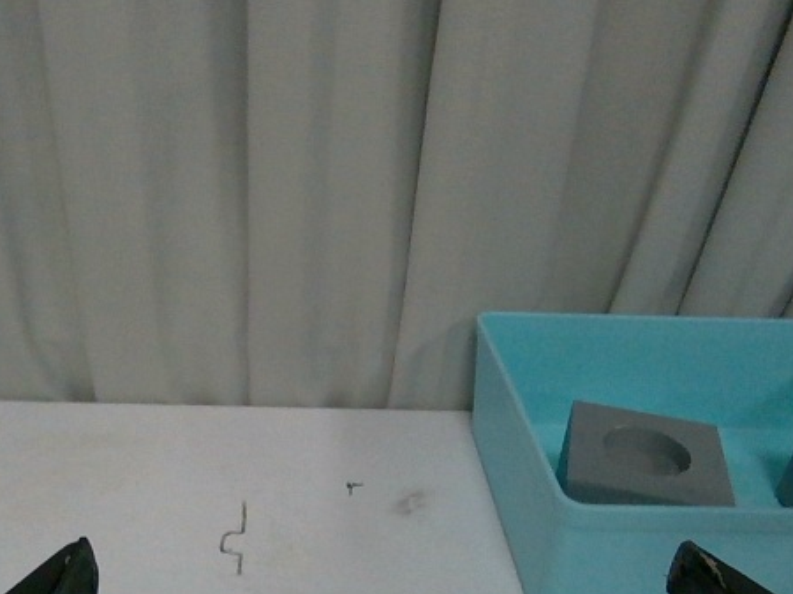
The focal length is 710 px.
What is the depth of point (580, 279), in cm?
54.2
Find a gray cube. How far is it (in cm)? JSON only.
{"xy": [624, 453], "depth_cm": 43.5}
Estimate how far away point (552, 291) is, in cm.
54.7
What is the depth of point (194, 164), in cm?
48.7
